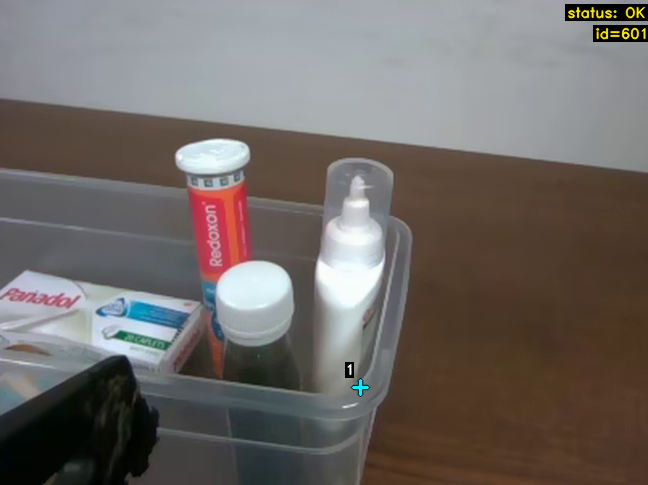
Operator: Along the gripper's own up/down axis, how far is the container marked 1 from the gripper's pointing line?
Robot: 0.070 meters down
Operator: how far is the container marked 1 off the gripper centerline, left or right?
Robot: 0.011 meters left
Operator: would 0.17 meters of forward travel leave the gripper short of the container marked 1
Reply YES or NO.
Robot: NO
